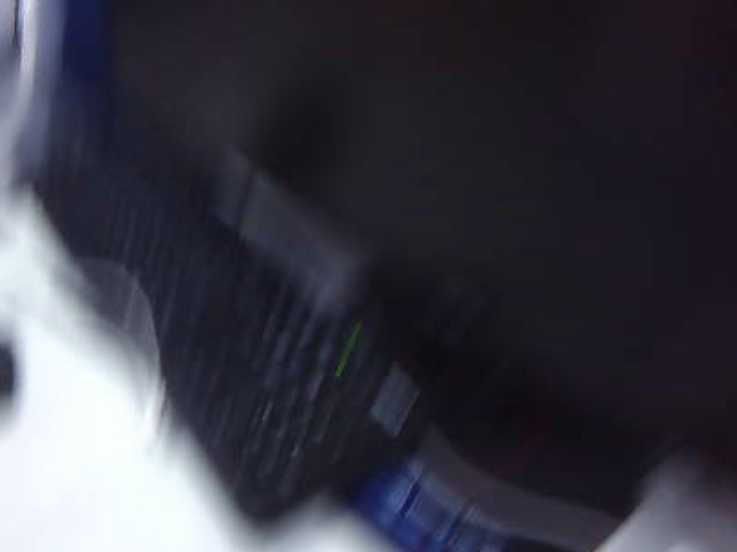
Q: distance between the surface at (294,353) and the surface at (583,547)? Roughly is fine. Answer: 24 centimeters.
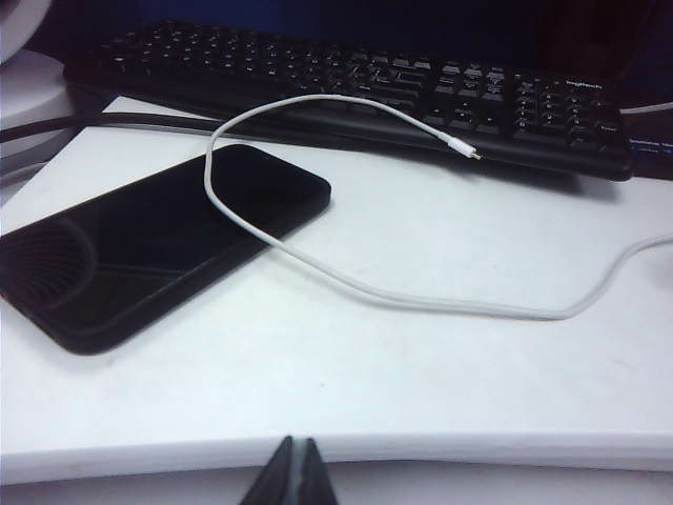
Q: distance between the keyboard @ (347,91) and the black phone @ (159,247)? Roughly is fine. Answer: 21 centimeters.
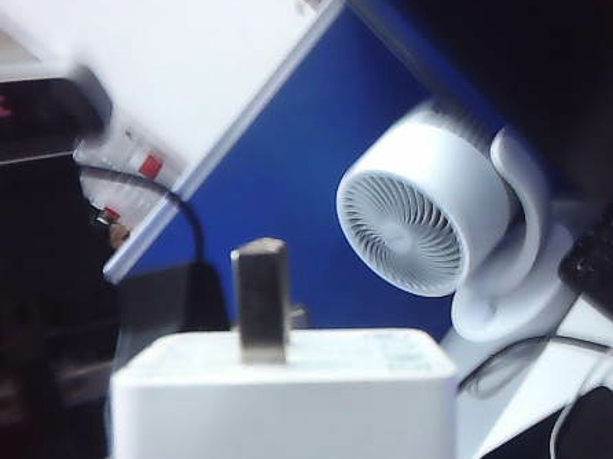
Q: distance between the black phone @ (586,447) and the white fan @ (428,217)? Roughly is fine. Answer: 28 centimeters.
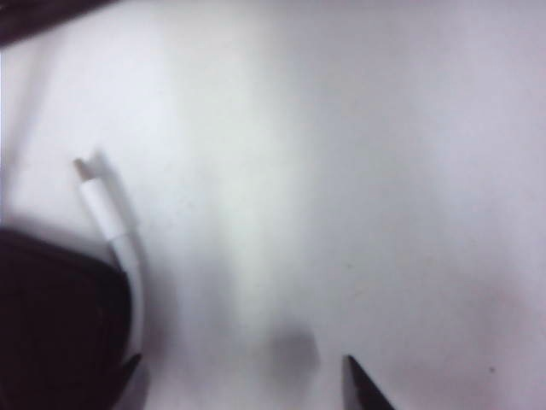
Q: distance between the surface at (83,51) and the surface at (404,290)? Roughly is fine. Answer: 12 centimeters.
